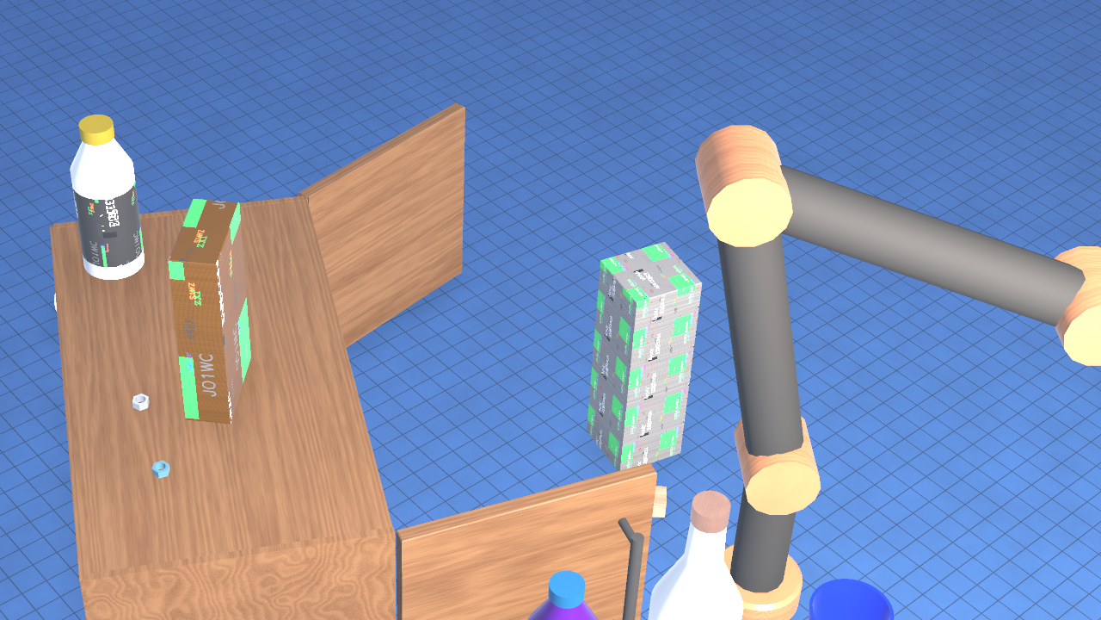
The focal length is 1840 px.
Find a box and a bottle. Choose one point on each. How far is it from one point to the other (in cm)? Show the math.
Box: at (642, 355), depth ≈ 178.3 cm
Bottle: at (106, 202), depth ≈ 166.3 cm
Difference across the image ≈ 51.1 cm
Depth difference = 178.3 - 166.3 = 12.0 cm
Straight-line distance = sqrt(difference across the image^2 + depth difference^2) = sqrt(51.1^2 + 12.0^2) = 52.5 cm
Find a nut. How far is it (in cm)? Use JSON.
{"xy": [138, 399], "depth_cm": 159.3}
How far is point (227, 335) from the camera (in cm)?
153.2
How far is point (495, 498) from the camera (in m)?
1.845
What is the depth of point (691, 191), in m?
2.262
